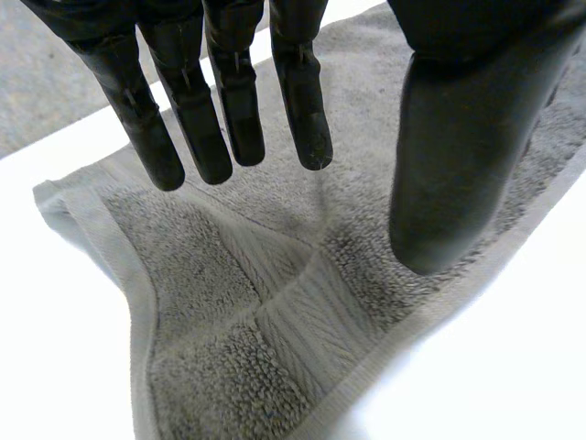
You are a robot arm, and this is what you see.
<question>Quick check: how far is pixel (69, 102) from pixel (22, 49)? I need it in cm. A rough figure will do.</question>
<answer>9 centimeters.</answer>
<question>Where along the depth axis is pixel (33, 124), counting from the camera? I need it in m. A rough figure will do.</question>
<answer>0.58 meters.</answer>
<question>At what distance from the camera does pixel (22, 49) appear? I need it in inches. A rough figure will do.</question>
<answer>21 inches.</answer>
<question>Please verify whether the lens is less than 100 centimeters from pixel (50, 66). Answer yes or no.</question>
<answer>Yes.</answer>
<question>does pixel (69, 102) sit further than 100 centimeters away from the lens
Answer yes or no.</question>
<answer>No.</answer>
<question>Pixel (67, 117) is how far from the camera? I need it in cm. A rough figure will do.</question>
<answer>60 centimeters.</answer>
